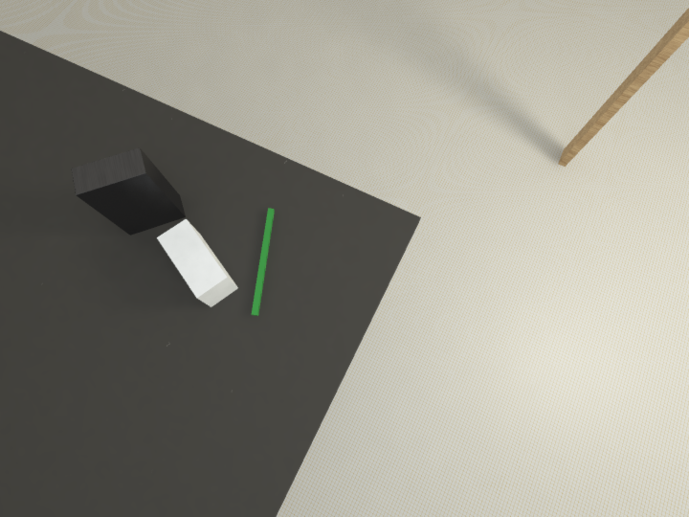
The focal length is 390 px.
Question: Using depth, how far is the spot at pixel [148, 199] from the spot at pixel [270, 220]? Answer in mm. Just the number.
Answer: 188

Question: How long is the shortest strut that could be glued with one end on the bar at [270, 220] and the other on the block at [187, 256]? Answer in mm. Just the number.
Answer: 30

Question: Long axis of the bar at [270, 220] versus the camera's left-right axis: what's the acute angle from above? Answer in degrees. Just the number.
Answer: 85

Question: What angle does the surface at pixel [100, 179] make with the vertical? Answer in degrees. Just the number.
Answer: 90

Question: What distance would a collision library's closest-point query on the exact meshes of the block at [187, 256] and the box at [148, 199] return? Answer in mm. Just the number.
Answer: 43

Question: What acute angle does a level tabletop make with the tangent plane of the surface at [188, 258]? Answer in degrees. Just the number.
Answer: 0

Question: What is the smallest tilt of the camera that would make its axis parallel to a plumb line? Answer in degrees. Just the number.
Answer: 19

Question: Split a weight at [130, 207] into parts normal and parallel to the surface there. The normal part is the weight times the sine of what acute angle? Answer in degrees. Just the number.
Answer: 0

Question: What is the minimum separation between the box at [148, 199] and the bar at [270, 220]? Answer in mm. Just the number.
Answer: 143

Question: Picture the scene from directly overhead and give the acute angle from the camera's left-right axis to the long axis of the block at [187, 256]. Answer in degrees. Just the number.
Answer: 52

